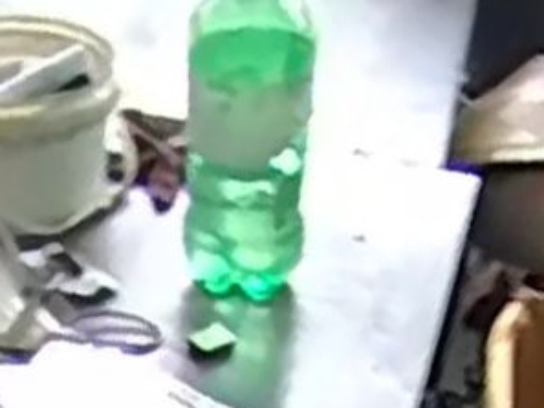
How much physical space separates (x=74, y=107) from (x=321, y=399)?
13.95 inches

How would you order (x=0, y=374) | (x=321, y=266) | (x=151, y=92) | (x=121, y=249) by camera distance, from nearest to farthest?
(x=0, y=374), (x=321, y=266), (x=121, y=249), (x=151, y=92)

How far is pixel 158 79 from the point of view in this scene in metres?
1.681

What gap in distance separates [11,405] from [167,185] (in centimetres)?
40.3

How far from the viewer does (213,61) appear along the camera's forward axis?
1.222m

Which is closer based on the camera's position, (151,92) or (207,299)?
(207,299)

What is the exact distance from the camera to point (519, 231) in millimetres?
1937

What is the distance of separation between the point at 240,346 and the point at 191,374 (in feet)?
0.167

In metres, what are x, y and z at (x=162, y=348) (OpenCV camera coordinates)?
(-0.090, 0.118, 1.184)

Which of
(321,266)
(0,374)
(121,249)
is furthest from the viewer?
(121,249)

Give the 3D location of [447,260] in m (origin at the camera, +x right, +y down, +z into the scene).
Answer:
(0.173, 0.056, 1.456)

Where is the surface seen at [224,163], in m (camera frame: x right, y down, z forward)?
(-0.042, -0.035, 1.274)

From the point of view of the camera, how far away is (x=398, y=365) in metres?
1.229

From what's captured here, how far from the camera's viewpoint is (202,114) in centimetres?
125.8

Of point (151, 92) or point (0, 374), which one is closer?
point (0, 374)

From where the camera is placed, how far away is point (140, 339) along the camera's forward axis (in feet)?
3.926

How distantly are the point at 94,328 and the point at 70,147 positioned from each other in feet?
0.722

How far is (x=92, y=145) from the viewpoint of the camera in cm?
140.3

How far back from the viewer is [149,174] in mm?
1483

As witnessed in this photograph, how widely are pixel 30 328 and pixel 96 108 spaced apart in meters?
0.264

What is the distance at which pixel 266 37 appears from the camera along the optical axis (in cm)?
120.0

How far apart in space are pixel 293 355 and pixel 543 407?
0.735 feet
